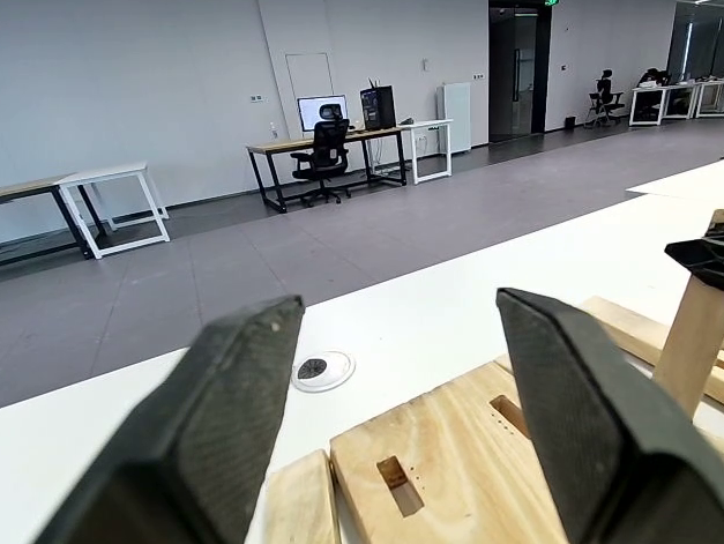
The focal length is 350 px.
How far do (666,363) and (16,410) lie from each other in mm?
551

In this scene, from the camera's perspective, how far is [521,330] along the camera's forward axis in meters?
0.081

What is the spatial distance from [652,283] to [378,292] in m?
0.327

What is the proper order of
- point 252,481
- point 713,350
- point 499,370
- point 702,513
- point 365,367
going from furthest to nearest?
point 365,367 → point 499,370 → point 713,350 → point 252,481 → point 702,513

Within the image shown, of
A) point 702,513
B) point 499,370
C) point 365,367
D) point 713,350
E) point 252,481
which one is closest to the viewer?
point 702,513

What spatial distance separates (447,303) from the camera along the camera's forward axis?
1.412 ft

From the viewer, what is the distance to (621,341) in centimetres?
29.4

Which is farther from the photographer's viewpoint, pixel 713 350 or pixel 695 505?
pixel 713 350

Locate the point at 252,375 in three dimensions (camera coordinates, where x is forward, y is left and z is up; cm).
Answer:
(6.8, 2.1, -2.0)

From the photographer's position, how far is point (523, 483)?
0.572ft

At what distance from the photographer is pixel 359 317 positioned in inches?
16.69

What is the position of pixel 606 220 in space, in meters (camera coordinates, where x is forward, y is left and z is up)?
(0.604, -0.426, 0.090)

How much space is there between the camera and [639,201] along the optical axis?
0.683 meters

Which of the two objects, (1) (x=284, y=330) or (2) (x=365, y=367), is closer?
(1) (x=284, y=330)

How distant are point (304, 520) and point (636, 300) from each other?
1.320 ft

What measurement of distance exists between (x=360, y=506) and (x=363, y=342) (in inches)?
8.19

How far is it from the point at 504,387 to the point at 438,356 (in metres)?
0.116

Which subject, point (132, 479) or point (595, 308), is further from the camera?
point (595, 308)

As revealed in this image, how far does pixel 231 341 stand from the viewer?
6.5cm

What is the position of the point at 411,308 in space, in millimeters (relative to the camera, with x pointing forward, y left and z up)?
(428, -62, -46)

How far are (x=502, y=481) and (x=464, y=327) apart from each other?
0.709ft

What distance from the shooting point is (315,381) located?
12.95 inches

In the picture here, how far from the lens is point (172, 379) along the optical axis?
5.9 cm
